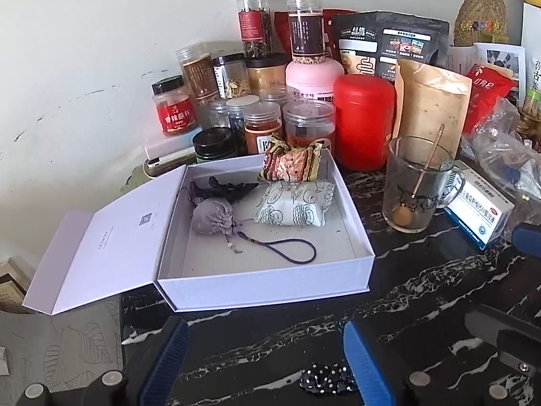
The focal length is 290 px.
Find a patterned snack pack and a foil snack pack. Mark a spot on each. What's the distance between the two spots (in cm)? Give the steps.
Patterned snack pack: at (295, 209), depth ≈ 36.6 cm
Foil snack pack: at (293, 164), depth ≈ 37.9 cm
Difference across the image ≈ 6.2 cm
Depth difference = 37.9 − 36.6 = 1.3 cm
Straight-line distance = √(difference across the image² + depth difference²) = √(6.2² + 1.3²) = 6.3 cm
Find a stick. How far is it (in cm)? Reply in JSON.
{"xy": [434, 148], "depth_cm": 32.2}
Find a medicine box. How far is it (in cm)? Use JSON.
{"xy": [480, 211], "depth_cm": 31.4}
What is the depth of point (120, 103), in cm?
47.2
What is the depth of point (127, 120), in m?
0.502
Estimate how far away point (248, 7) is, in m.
0.395
